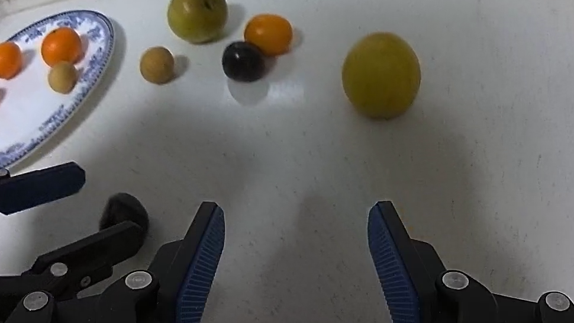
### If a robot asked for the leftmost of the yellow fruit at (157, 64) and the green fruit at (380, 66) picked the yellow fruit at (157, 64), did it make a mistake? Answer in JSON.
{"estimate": "no"}

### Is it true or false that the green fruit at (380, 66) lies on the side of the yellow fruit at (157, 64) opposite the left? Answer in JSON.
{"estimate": "true"}

